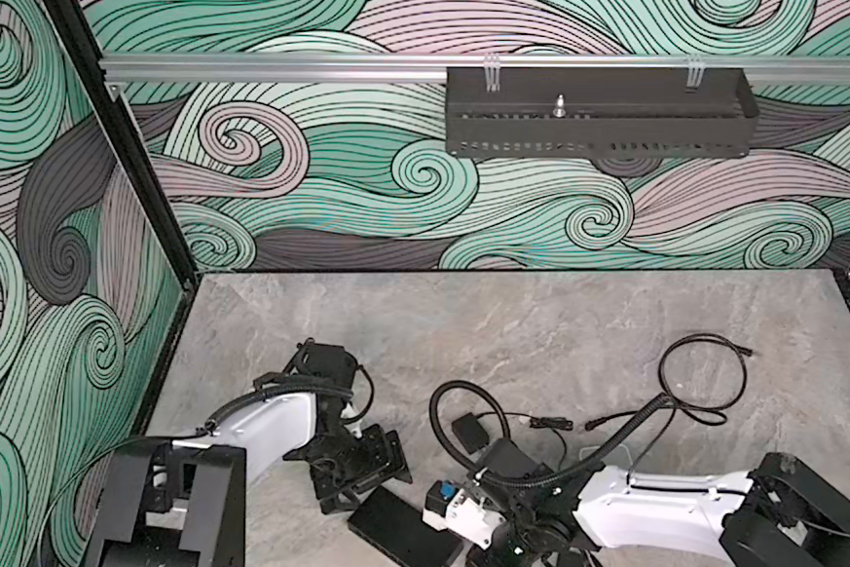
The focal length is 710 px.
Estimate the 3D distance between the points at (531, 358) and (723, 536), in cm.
64.0
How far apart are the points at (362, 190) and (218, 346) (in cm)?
34.6
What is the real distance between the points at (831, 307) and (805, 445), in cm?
31.2
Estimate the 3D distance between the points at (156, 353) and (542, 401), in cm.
65.5
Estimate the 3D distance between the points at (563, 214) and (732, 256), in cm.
32.2
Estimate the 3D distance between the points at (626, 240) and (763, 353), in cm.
30.4
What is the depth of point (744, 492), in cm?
53.7
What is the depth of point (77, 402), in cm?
96.5
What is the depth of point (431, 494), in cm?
82.7
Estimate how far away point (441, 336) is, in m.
1.16
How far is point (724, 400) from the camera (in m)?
1.07
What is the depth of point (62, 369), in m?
0.94
